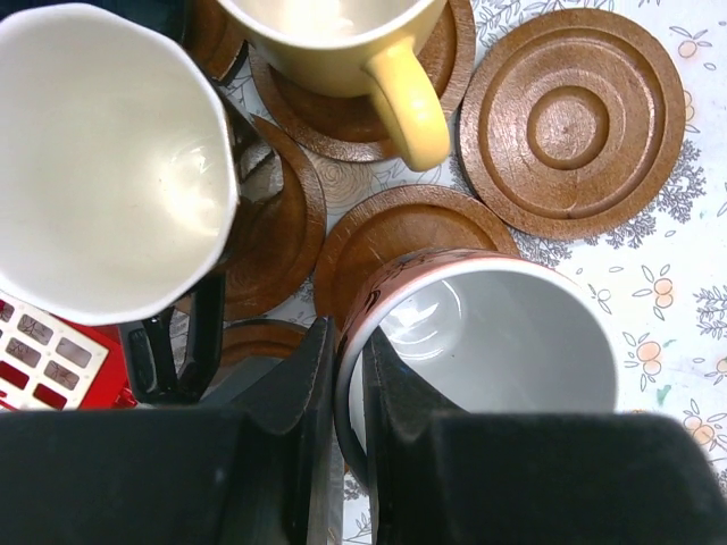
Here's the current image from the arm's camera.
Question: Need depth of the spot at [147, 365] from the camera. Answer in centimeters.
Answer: about 13.7 cm

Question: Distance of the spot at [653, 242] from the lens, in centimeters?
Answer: about 23.4 cm

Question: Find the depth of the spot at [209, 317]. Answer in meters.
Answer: about 0.187 m

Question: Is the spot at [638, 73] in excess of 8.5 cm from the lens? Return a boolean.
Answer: true

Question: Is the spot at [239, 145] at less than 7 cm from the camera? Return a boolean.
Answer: false

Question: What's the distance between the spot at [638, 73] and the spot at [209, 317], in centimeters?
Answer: about 23.0 cm

